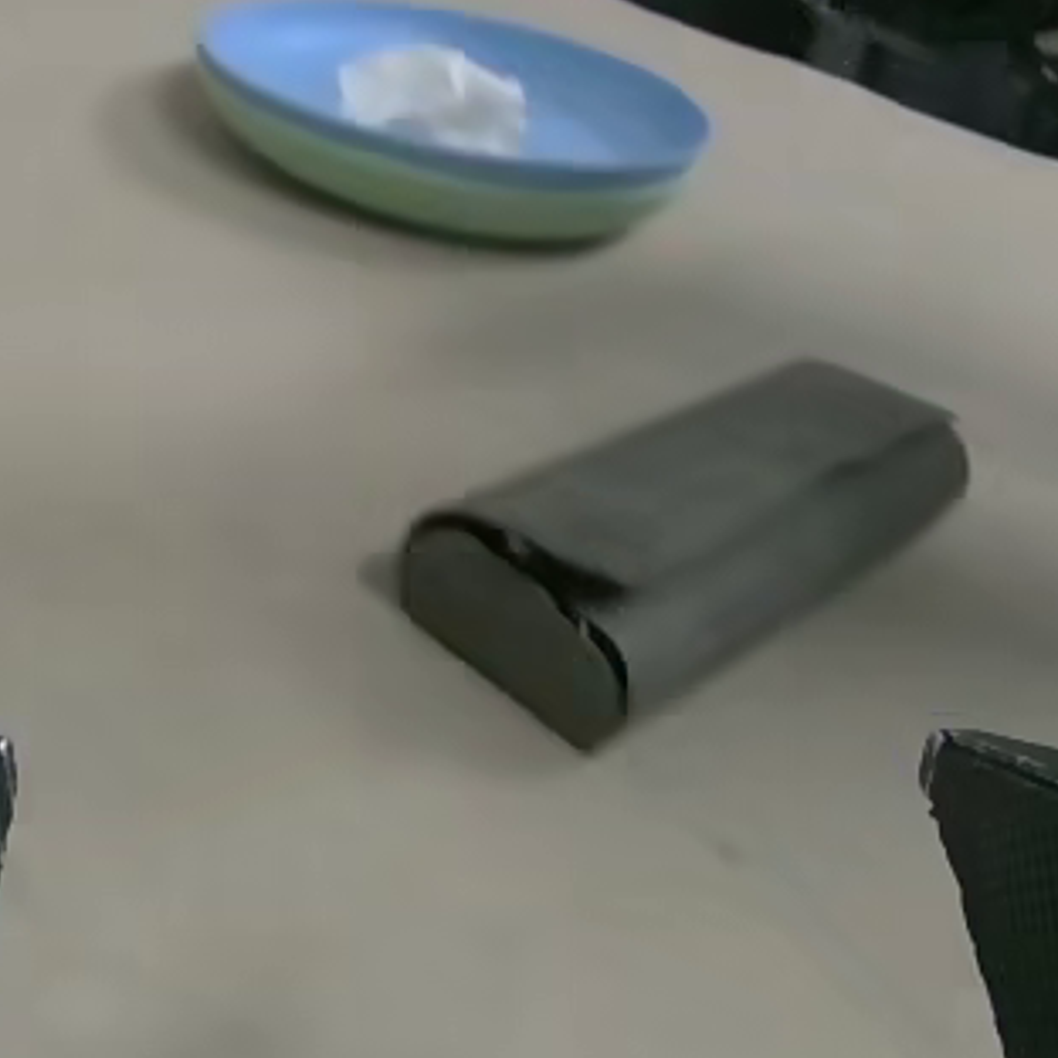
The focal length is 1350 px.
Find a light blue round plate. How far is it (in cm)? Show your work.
Position in the image: (605, 120)
Opposite edges: (205, 29), (699, 153)
Span in pixels = sqrt((699 - 205)^2 + (153 - 29)^2) = 509 px
Real span ≈ 17.2 cm
Distance from the camera = focal length * real span / span in pixels = 1350 * 17.2 / 509 = 45.6 cm
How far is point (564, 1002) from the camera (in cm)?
19.9
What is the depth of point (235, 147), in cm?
41.8
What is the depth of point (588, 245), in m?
0.421
